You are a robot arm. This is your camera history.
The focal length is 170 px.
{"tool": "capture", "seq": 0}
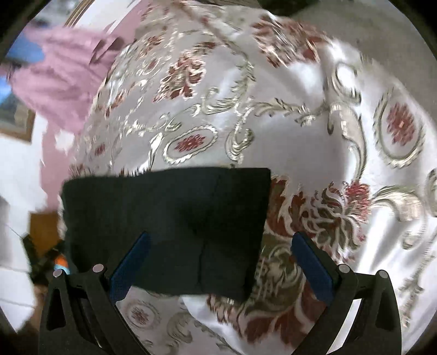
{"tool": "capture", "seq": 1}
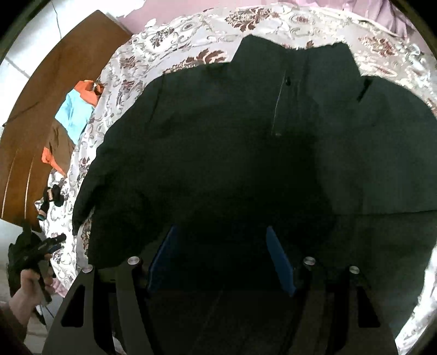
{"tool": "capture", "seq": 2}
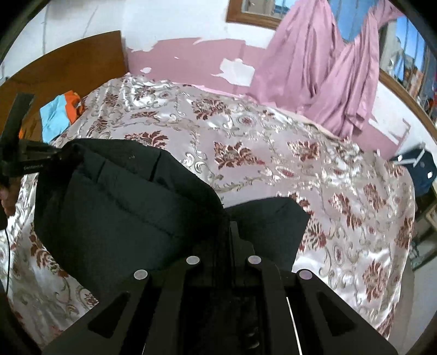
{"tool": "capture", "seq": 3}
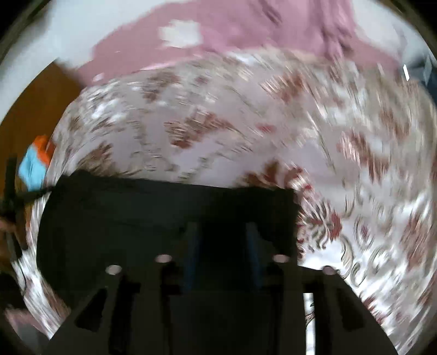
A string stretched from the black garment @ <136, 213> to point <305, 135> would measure 30.8cm.
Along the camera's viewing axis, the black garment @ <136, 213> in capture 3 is 20.7cm out.
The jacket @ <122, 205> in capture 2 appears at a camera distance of 17.2cm.
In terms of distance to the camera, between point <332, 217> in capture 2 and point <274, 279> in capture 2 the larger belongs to point <332, 217> in capture 2.
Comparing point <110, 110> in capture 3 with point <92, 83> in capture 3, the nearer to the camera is point <110, 110> in capture 3.
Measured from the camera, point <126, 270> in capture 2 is 13.1cm away.
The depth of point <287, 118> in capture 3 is 32.8cm.
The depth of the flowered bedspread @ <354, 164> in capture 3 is 25.4cm.
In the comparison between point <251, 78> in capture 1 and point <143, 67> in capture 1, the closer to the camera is point <251, 78> in capture 1.
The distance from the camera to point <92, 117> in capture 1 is 55.7cm.
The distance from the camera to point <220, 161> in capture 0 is 15.8cm.
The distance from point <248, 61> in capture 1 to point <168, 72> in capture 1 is 19.4cm.
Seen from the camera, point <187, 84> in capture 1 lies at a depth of 22.3cm.
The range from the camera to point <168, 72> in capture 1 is 30.3cm.
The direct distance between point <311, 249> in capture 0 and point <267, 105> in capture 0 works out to 13.2cm.
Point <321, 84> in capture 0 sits 11.9cm from the camera.
